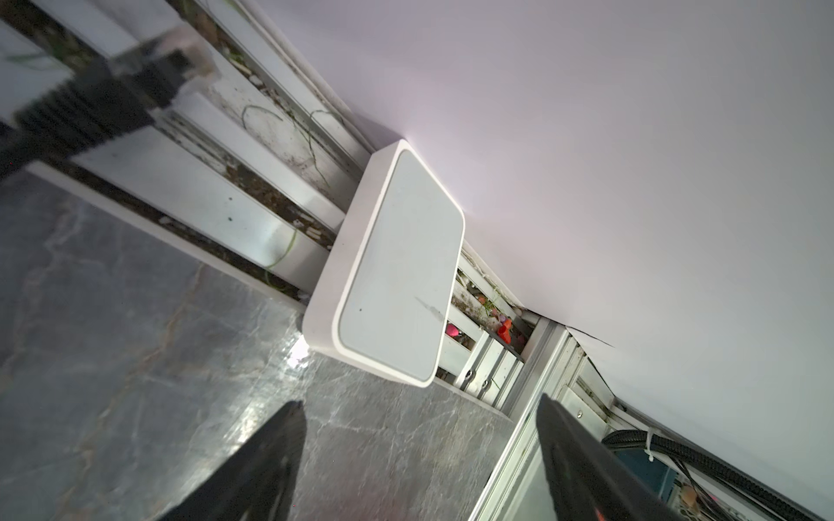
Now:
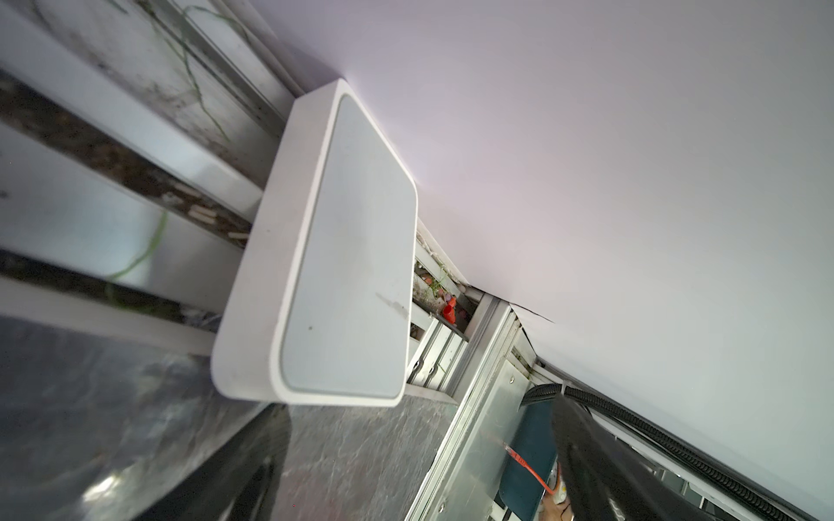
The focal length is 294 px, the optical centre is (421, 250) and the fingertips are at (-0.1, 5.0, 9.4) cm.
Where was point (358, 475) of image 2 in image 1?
[413, 457]
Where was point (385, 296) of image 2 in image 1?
[424, 301]
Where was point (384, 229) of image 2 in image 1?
[431, 245]
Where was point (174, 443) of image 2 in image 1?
[292, 374]
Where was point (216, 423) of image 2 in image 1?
[315, 368]
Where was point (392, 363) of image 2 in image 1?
[425, 353]
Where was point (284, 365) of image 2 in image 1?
[341, 329]
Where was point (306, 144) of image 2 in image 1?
[374, 184]
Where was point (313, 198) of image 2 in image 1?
[373, 220]
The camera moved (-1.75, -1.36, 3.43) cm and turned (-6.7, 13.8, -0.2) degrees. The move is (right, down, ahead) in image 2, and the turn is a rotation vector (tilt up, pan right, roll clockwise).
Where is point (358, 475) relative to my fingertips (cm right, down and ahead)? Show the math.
Same point in image 1: (413, 457)
Lens distortion: small
Without the rotation = (413, 457) rotated by (6.7, -13.8, 0.2) degrees = (343, 415)
Disparity in y = 415 - 475 = -60 px
Pixels from centre = 415 - 250 = 165 px
Depth = (focal length · move down - pixels from centre · move ahead) / disparity = (294 · (-1.36) - 165 · 3.43) / (-60) = (-399.84 - 565.95) / (-60) = -965.79 / (-60) = 16.1 cm
Right of the camera ≈ -3.5 cm
Down from the camera ≈ 11.6 cm
From the fingertips = (right, down, depth) - fingertips = (-3.5, 11.6, 16.1) - (-0.1, 5.0, 9.4) = (-3.4, 6.6, 6.7) cm
Would the fingertips close on that exact spot? no
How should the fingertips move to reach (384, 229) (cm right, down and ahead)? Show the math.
Same point in image 1: (431, 245)
Lens distortion: small
Without the rotation = (431, 245) rotated by (6.7, -13.8, 0.2) degrees = (359, 210)
Disparity in x = 359 - 384 = -25 px
Pixels from centre = 359 - 421 = -62 px
Depth = (focal length · move right - pixels from centre · move ahead) / disparity = (294 · (-1.75) - (-62) · 3.43) / (-25) = (-514.5 - (-212.66)) / (-25) = -301.84 / (-25) = 12.1 cm
Right of the camera = (x - centre x) · depth / focal length = (384 - 421) · 12.1 / 294 = -1.5 cm
Down from the camera = (y - centre y) · depth / focal length = (229 - 250) · 12.1 / 294 = -0.9 cm
From the fingertips = (right, down, depth) - fingertips = (-1.5, -0.9, 12.1) - (-0.1, 5.0, 9.4) = (-1.4, -5.9, 2.7) cm
Would the fingertips close on that exact spot? no
